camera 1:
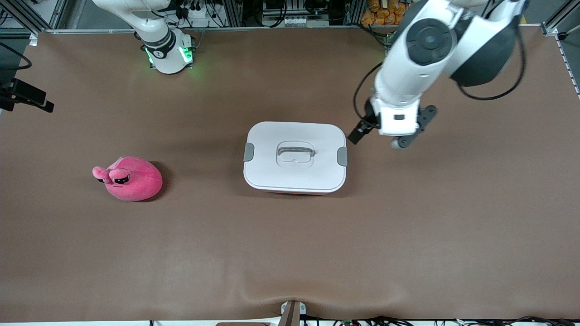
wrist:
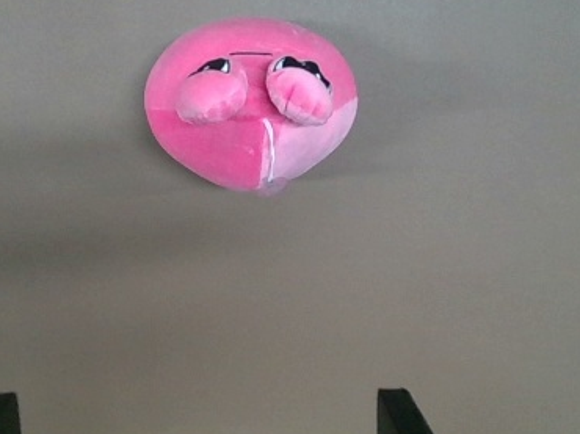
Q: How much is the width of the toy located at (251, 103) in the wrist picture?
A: About 6.8 in.
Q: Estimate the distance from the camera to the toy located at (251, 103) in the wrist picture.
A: About 18.2 in.
